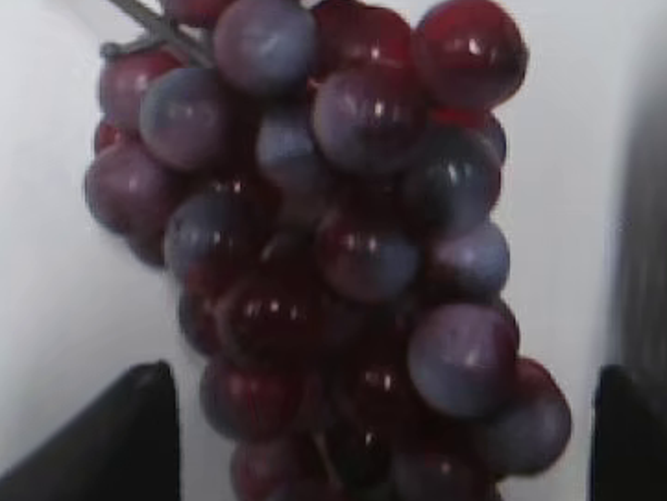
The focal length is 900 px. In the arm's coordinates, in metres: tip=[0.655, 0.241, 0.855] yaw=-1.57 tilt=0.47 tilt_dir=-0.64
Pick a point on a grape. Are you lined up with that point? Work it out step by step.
Grape: pixel (327, 272)
Going straight down, the gripper lands at: (315, 377)
Error right in the image ≈ 0.000 m
Error up in the image ≈ 0.019 m
Image right, in the arm's axes = (cos(yaw), sin(yaw)) = (cos(-1.57), sin(-1.57)) = (0.001, -1.000)
Image up, in the arm's axes = (-sin(yaw), cos(yaw)) = (1.000, 0.001)
Move = error right × image right + error up × image up = 0.000 × (0.001, -1.000) + 0.019 × (1.000, 0.001) = (0.019, 0.000) m
Target = tip + move = (0.655, 0.241) + (0.019, 0.000) = (0.674, 0.241) m
Length of the move = √(0.019² + 0.000²) = 0.019 m
Lined up (within 0.02 m)? 0.019 < 0.02, so yes
